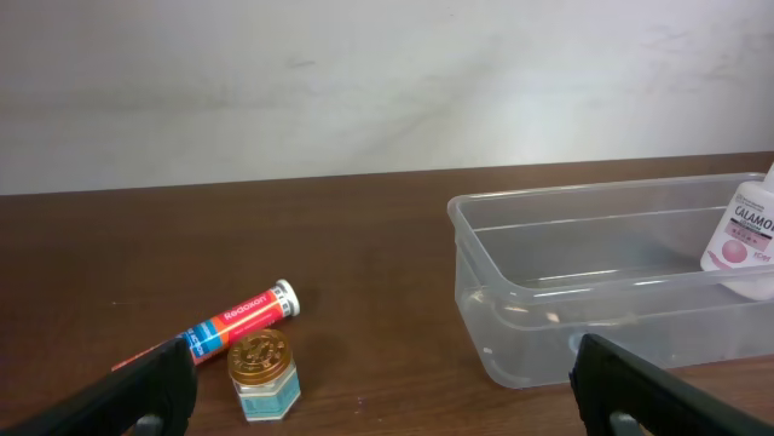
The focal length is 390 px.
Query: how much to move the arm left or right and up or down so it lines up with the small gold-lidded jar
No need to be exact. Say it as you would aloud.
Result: left seventy-eight millimetres, down one hundred seventeen millimetres
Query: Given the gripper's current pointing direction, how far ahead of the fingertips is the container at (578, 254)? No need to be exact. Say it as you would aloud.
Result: two hundred fifty-one millimetres
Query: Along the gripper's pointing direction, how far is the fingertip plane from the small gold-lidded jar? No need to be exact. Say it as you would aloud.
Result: one hundred seven millimetres
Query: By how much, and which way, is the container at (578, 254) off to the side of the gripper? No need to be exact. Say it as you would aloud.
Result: right one hundred eighty-two millimetres
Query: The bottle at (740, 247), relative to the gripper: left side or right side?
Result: right
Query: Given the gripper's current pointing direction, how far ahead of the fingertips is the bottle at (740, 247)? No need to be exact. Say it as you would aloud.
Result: two hundred twenty-four millimetres
